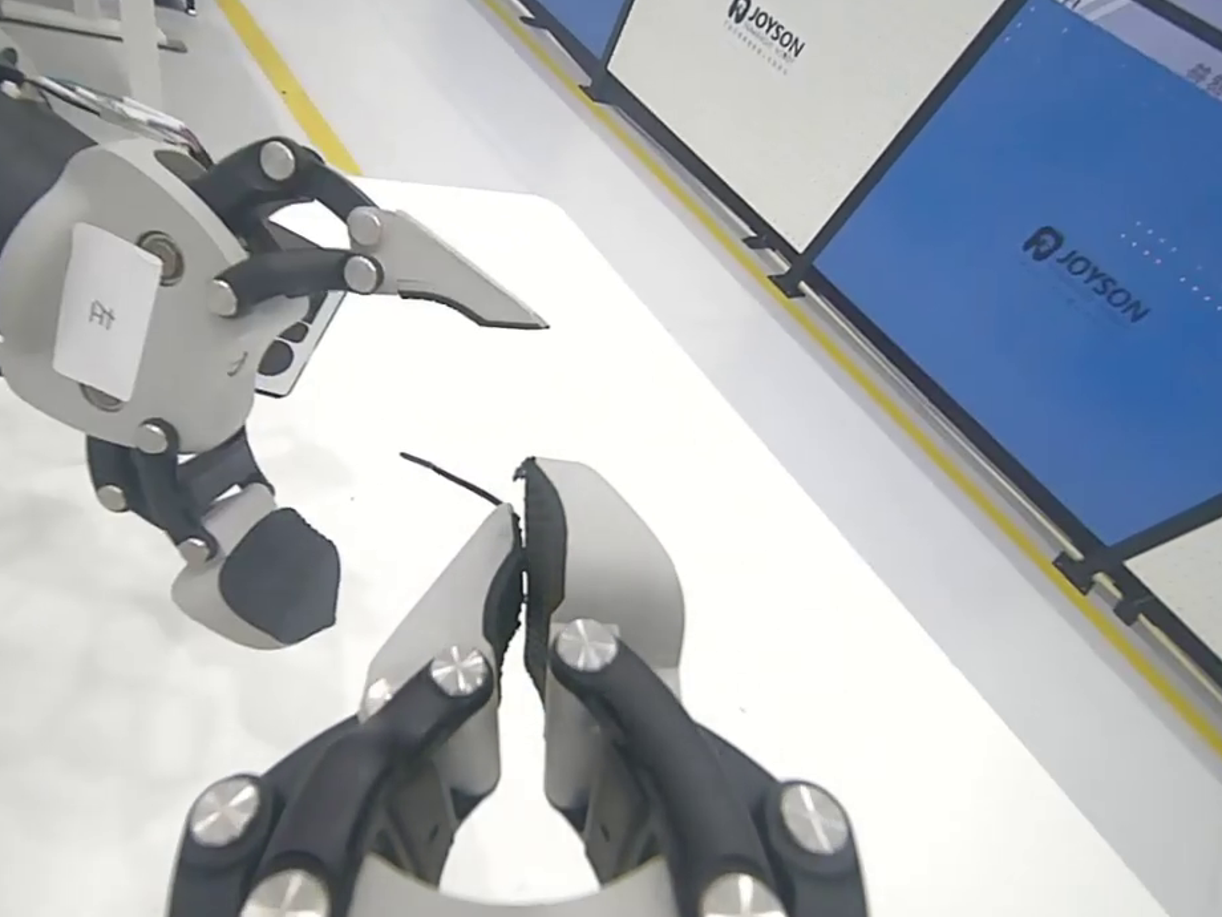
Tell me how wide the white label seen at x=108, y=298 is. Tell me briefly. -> A grasp on the white label seen at x=108, y=298 requires a jaw opening of about 0.021m.
